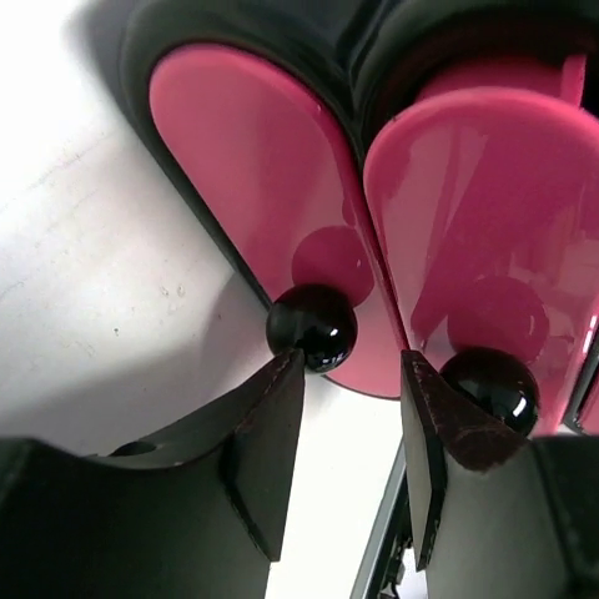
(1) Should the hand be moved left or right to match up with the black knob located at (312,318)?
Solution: left
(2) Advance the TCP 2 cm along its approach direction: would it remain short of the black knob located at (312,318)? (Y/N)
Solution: N
